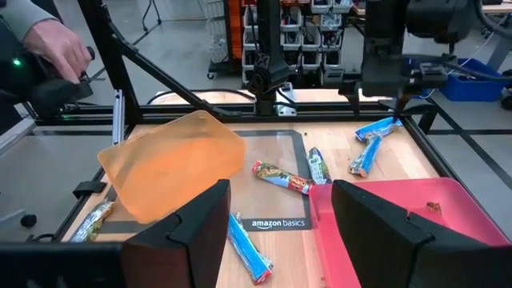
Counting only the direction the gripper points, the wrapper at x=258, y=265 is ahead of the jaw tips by 8 in.
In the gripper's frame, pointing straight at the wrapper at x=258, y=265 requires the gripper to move down.
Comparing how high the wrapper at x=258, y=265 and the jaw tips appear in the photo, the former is lower.
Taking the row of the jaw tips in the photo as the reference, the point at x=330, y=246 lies below it.
